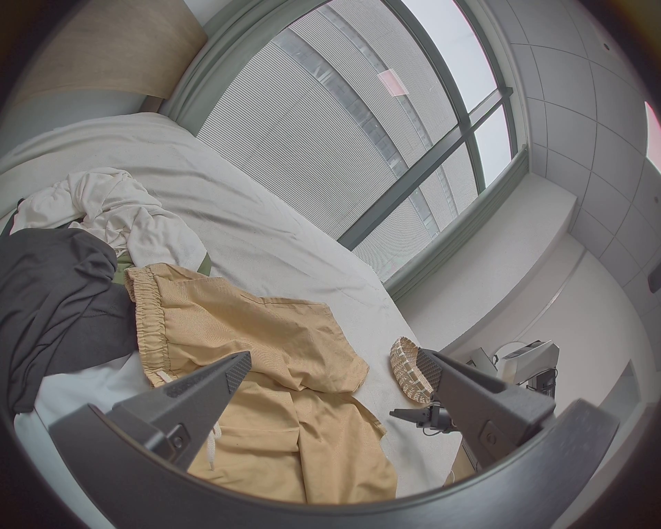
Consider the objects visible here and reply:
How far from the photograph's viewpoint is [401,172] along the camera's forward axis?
4.355ft

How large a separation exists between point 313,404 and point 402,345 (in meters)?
0.54

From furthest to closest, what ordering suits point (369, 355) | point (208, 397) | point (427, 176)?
point (427, 176) > point (369, 355) > point (208, 397)

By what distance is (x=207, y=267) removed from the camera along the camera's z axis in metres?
0.29

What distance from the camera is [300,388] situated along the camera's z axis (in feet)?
0.80

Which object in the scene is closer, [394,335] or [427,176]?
[394,335]

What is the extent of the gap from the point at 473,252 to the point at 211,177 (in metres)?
2.36

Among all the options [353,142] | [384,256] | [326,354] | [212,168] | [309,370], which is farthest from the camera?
[384,256]

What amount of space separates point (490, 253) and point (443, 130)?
135.5 cm

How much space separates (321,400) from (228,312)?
21.2cm

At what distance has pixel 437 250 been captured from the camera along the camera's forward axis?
170.4cm

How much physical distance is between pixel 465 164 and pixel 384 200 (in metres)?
0.99

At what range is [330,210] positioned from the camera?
135.0 cm

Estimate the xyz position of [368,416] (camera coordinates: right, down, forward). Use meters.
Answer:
(0.078, 0.304, 0.287)

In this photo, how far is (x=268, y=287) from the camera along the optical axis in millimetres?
400

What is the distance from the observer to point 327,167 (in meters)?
1.13

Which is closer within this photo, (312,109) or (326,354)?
(326,354)

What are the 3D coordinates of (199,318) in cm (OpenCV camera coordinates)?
(-14.7, 6.0, 16.9)

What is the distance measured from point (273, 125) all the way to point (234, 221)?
80.4cm

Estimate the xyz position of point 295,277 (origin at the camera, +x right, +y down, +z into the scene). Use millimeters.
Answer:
(-101, 37, 520)

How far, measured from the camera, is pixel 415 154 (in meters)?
1.25

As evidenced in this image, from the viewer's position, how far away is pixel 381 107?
95.1 centimetres

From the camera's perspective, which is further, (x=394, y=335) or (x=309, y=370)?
(x=394, y=335)
